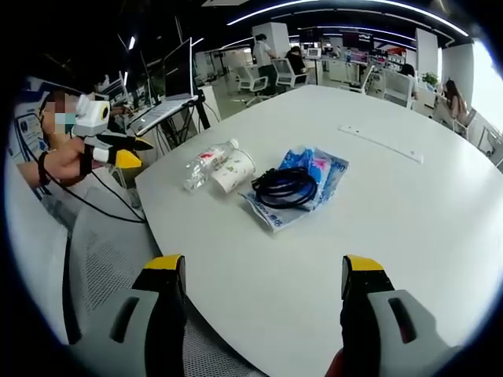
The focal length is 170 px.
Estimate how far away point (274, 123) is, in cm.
55.6
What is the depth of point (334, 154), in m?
0.38
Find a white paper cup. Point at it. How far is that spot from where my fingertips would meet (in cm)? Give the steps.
Where the fingertips would meet: at (273, 251), depth ≈ 12.8 cm
White paper cup: at (238, 168), depth ≈ 32.2 cm
Ahead = object depth - fingertip depth = 32.2 - 12.8 = 19.4 cm
Right of the fingertips ≈ -5.2 cm
Down from the fingertips ≈ -8.5 cm
Distance = sqrt(ahead^2 + right^2 + down^2) = sqrt(19.4^2 + (-5.2)^2 + (-8.5)^2) = 21.8 cm
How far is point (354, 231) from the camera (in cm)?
23.2
